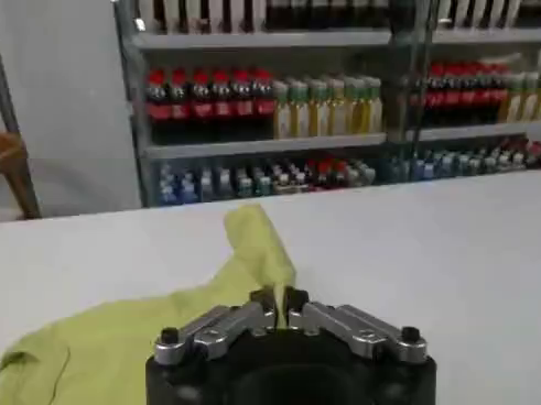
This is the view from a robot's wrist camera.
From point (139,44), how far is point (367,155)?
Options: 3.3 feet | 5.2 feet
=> 3.3 feet
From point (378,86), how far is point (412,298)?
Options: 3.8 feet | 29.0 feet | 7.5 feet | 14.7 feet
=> 3.8 feet
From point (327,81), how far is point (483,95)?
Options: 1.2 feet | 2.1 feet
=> 2.1 feet
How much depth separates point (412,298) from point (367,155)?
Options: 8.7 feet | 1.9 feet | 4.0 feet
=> 4.0 feet
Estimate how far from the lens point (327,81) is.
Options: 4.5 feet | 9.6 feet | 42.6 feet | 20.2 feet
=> 4.5 feet
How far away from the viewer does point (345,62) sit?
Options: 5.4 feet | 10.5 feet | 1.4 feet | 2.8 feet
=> 5.4 feet
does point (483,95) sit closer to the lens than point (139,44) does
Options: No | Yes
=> No
